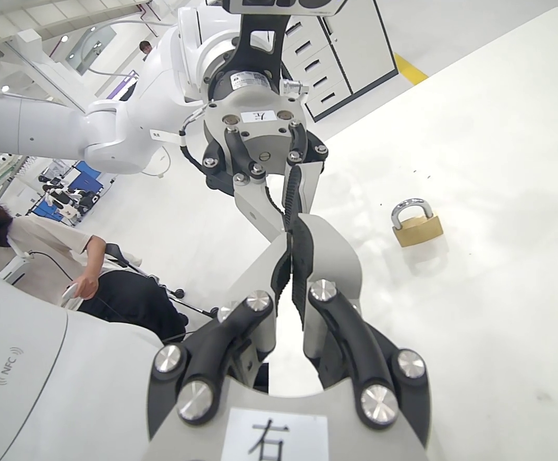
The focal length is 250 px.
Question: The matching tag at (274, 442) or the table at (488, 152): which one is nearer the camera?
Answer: The matching tag

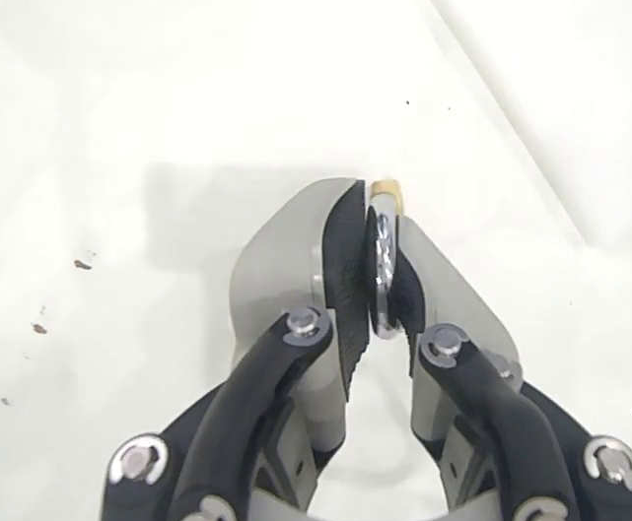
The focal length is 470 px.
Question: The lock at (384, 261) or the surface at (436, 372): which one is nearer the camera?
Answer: The surface at (436, 372)

